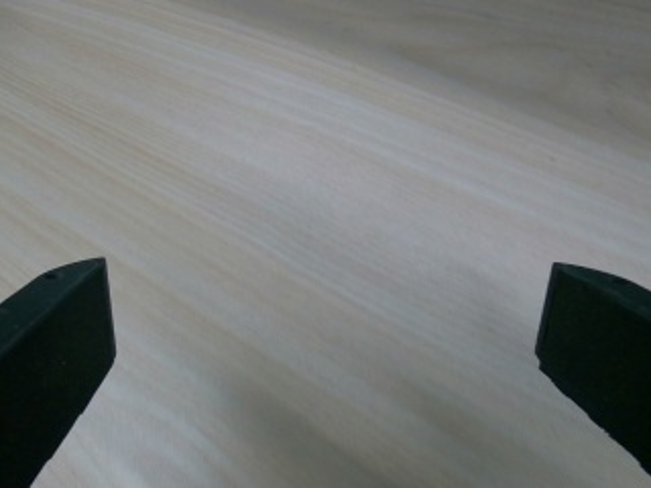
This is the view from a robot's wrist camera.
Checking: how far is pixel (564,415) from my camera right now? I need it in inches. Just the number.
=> 4.9
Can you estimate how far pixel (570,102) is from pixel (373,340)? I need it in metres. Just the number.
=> 0.116
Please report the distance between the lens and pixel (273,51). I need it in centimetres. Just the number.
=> 19.3
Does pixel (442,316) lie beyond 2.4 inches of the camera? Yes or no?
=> Yes.
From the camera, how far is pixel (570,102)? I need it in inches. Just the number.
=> 6.7
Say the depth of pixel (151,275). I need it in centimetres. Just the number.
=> 14.9
